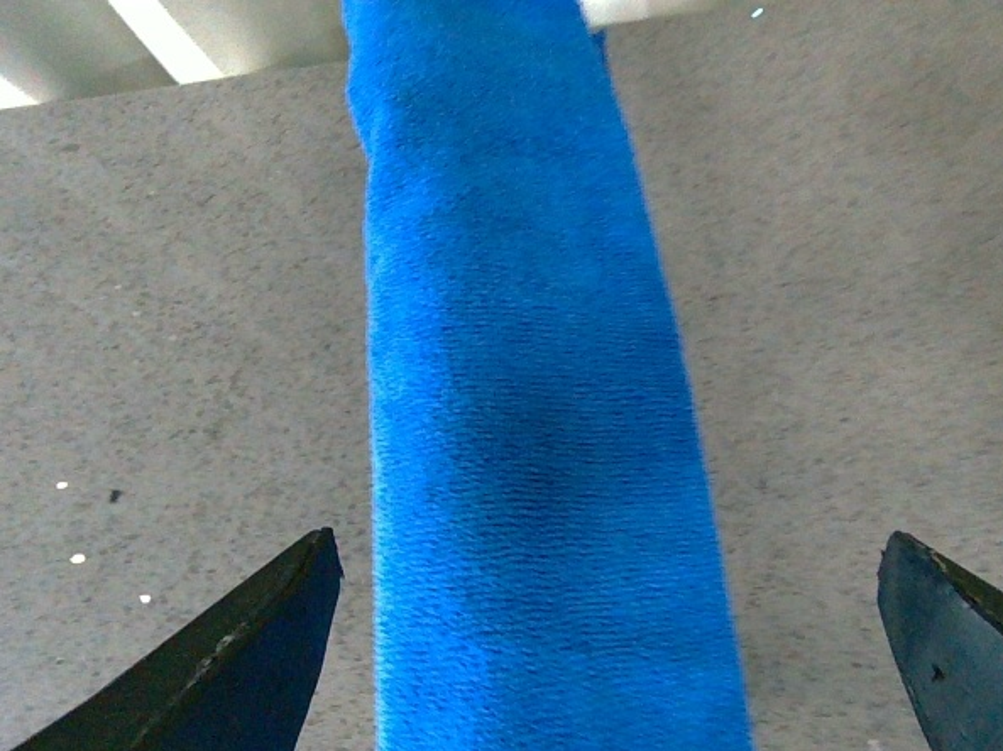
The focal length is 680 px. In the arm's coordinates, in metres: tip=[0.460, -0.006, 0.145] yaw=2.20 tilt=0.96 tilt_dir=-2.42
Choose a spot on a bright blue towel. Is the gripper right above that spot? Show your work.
Bright blue towel: at (559, 663)
Spot straight below the gripper: (607, 630)
Error right in the image ≈ -0.012 m
Error up in the image ≈ -0.008 m
Image right, in the arm's axes = (cos(yaw), sin(yaw)) = (cos(2.20), sin(2.20)) = (-0.589, 0.808)
Image up, in the arm's axes = (-sin(yaw), cos(yaw)) = (-0.808, -0.589)
Move = error right × image right + error up × image up = -0.012 × (-0.589, 0.808) + (-0.008) × (-0.808, -0.589) = (0.014, -0.005) m
Target = tip + move = (0.460, -0.006) + (0.014, -0.005) = (0.474, -0.011) m
Length of the move = √(0.014² + (-0.005)²) = 0.015 m
Lined up (within 0.02 m)? 0.015 < 0.02, so yes
